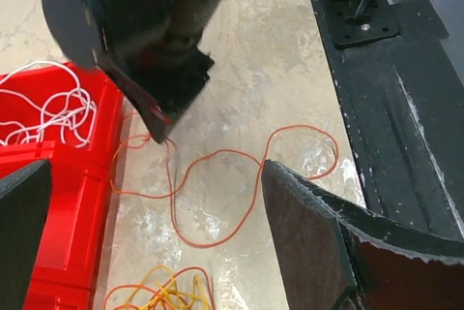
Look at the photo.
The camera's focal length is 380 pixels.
If we only count the gripper's forward direction, how far is the red plastic tray at (70, 248) from the fingertips in inches? A rough figure will do.

2

Align with the red plastic tray at (70, 248): left or right?

left

